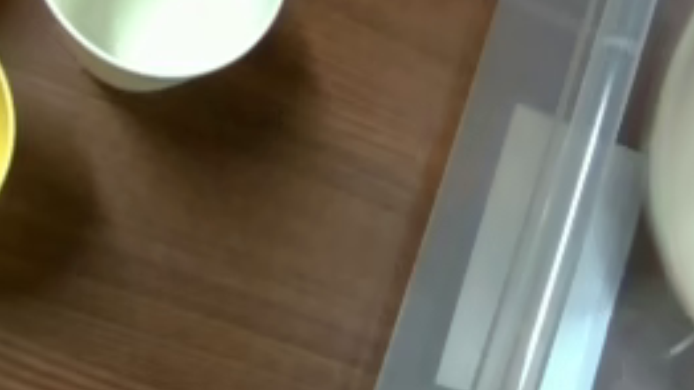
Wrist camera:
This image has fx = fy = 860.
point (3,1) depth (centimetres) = 32
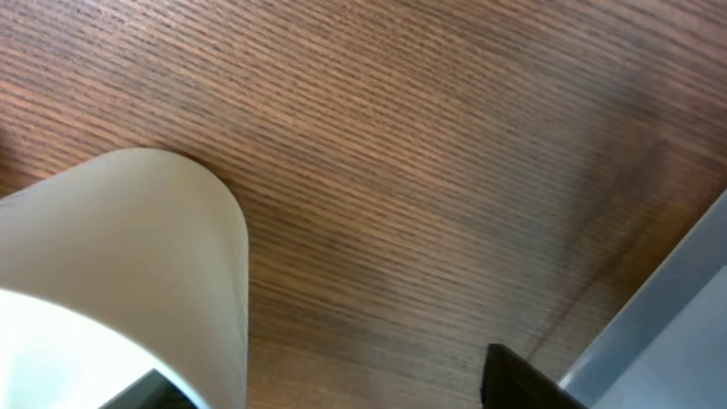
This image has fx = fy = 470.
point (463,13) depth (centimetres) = 13
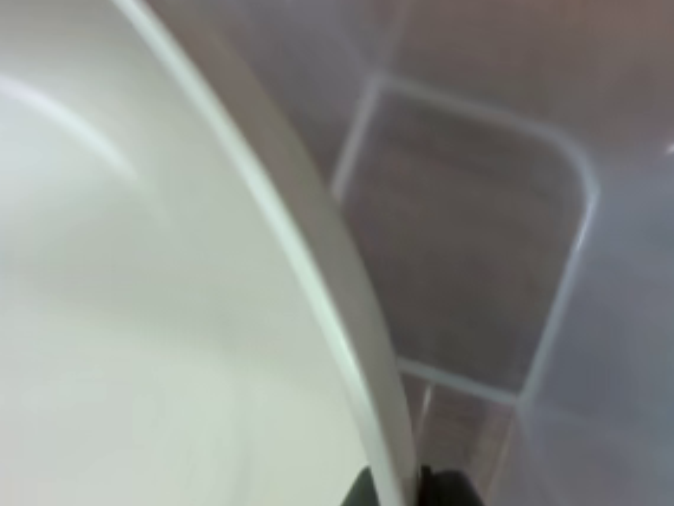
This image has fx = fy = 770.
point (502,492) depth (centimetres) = 22
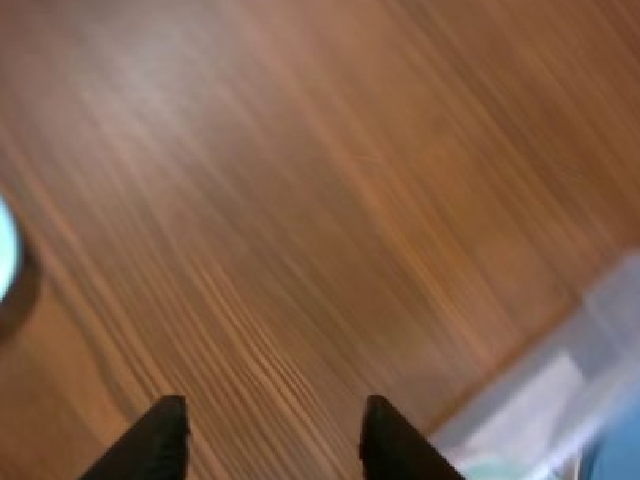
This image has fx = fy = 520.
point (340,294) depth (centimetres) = 41
